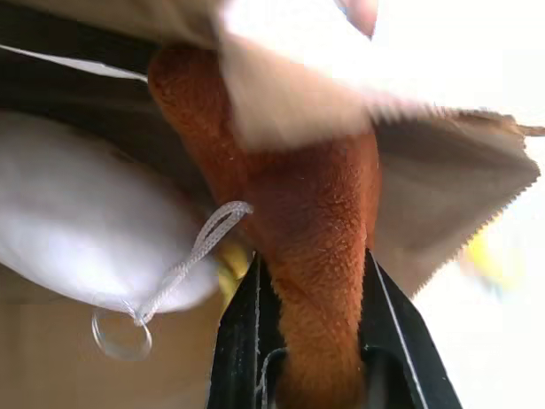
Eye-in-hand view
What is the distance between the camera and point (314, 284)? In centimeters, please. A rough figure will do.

6 centimeters

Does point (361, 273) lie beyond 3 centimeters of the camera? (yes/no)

Yes

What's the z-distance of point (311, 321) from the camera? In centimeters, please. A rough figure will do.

6 centimeters

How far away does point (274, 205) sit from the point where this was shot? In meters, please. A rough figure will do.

0.07 meters

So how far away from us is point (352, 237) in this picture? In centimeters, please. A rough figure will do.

7 centimeters

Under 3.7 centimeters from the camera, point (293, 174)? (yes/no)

No

